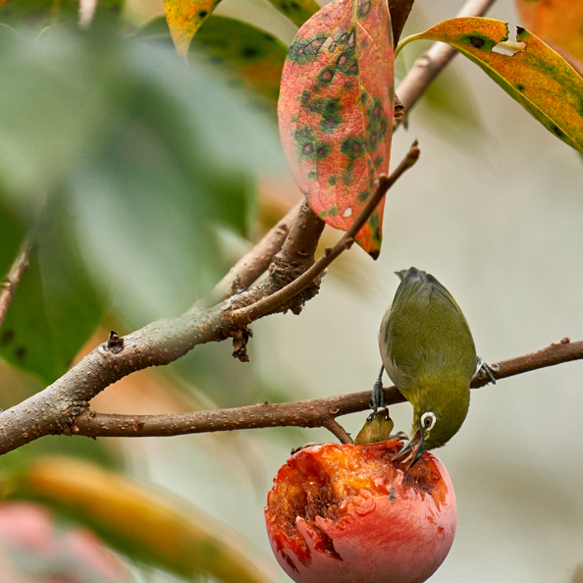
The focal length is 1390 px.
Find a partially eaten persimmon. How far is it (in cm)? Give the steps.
Pixel: (360, 519)
Endpoints: (268, 519), (454, 519)
Size in the image = 454 − 268 = 186 px
Physical size ≈ 7.3 cm
Depth = focal length × physical size / size in the image = 1390 × 7.3 / 186 = 54.6 cm
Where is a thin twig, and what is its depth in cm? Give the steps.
Pixel: (328, 254)
Endpoints: (236, 325), (418, 156)
Size in the image = √((418 − 236)² + (325 − 156)²) = 248 px
Physical size ≈ 8.4 cm
Depth = focal length × physical size / size in the image = 1390 × 8.4 / 248 = 47.1 cm
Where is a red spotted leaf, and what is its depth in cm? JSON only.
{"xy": [541, 88], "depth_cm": 51.7}
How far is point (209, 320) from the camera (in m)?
0.512
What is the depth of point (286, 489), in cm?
56.4
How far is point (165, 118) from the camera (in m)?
0.513
